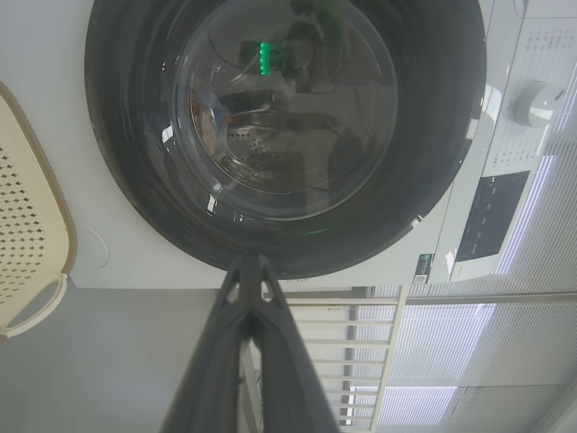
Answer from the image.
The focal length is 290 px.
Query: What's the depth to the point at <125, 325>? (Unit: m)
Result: Looks like 0.759 metres.
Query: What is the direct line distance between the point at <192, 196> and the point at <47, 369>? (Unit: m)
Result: It's about 0.452 metres.
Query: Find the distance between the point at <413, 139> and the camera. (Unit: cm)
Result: It's about 39.4 centimetres away.
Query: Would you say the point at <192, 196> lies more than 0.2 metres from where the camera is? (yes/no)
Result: yes
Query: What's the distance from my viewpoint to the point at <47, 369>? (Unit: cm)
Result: Looks like 49.0 centimetres.
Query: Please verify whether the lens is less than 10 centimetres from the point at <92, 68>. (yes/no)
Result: no
